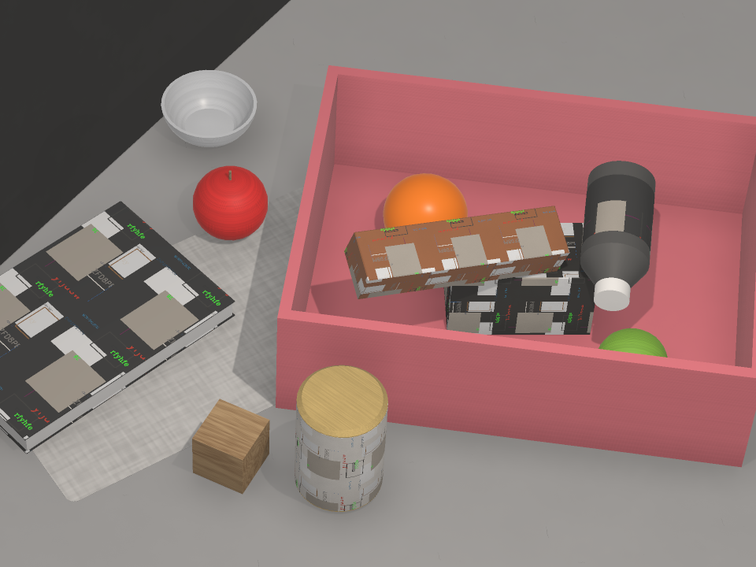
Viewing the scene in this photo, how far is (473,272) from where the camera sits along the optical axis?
7.047 feet

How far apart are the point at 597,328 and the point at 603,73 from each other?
1.068 feet

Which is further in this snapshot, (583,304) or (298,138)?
(298,138)

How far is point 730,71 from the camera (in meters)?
2.479

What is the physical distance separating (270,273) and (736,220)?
1.423 ft

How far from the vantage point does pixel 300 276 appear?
7.060ft

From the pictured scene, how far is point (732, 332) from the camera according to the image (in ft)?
7.409

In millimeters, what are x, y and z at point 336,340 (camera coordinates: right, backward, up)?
(-34, -2107, -47)

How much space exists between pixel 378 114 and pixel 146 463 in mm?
401

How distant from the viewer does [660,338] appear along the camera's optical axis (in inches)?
88.61

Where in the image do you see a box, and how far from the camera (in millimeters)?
(456, 252), 2135 millimeters

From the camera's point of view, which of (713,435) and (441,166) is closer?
(713,435)

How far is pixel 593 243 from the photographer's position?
7.066ft

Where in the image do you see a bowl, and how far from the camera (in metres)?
[209,107], 2.411 metres

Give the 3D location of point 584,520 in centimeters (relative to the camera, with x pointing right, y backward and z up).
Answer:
(17.2, -212.2, -19.8)

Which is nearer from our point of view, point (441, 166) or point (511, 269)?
point (511, 269)

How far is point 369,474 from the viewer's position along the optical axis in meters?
2.089

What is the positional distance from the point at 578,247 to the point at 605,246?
0.070m

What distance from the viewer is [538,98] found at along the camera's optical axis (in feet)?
7.462
